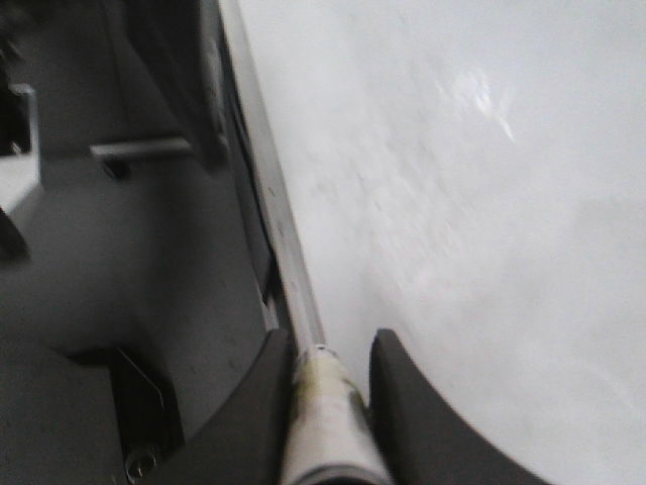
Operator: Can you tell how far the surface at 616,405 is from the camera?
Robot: 210 millimeters
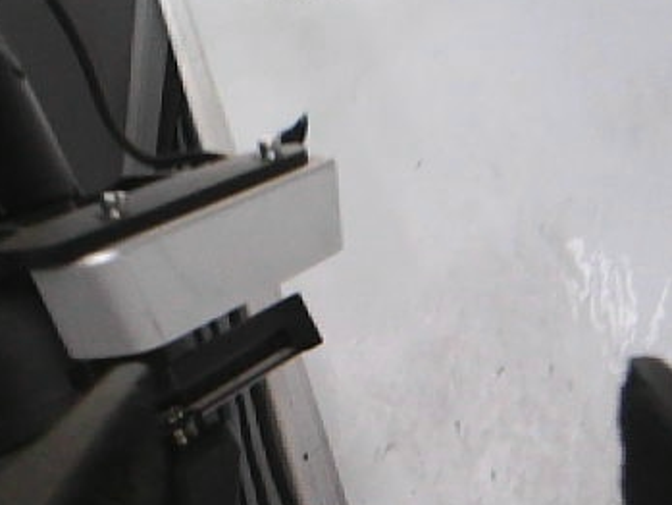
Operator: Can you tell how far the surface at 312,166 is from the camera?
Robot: 209 millimeters
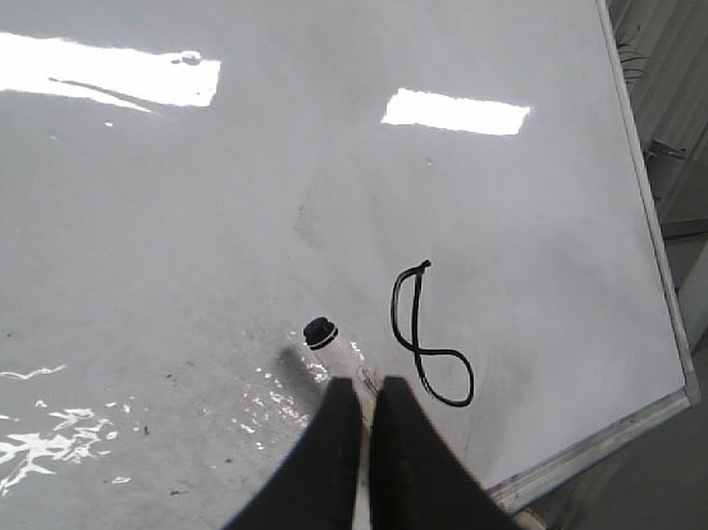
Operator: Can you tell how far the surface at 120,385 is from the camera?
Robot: 247 millimeters
